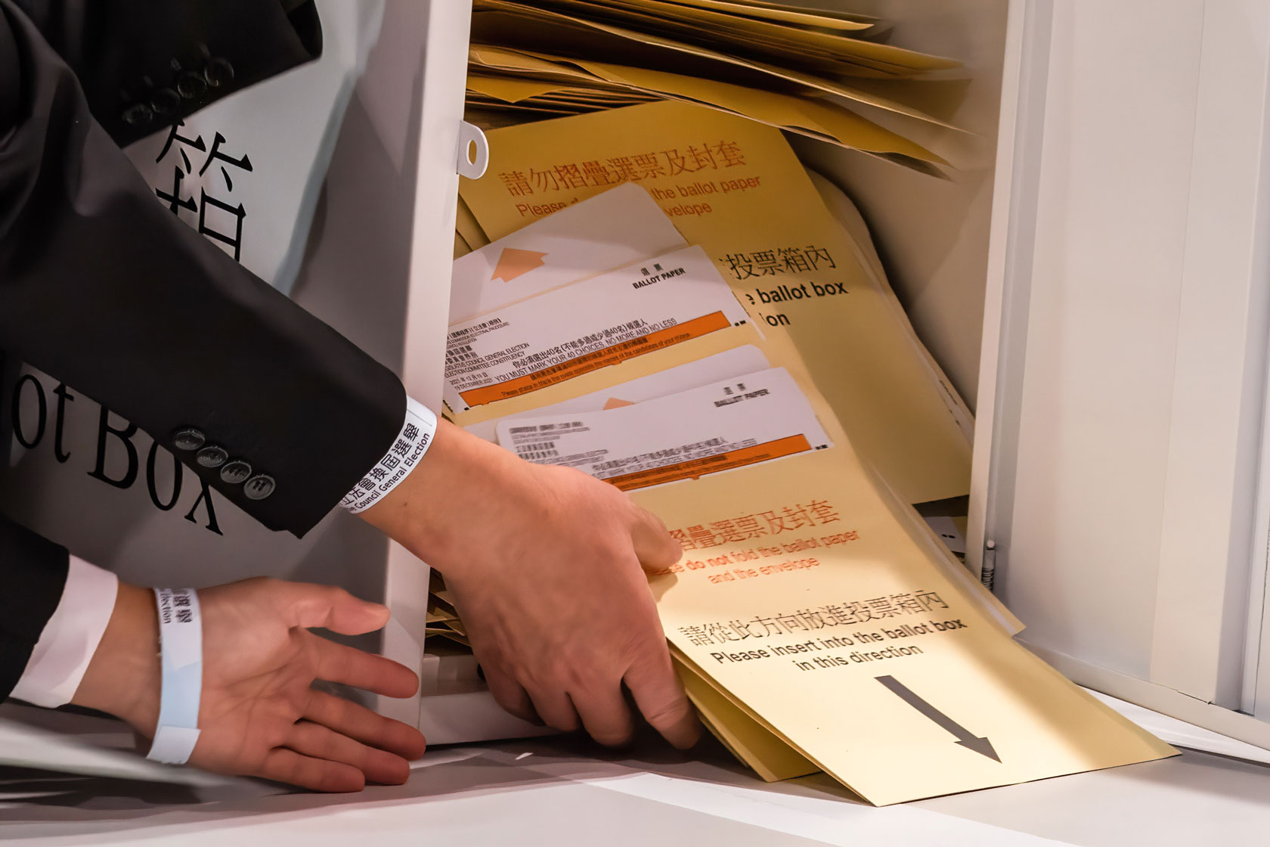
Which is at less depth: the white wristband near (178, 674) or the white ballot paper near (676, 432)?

the white wristband

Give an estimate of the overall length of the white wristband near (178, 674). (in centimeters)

6.9 centimeters

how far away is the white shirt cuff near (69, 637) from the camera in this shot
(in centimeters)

55.6 centimeters

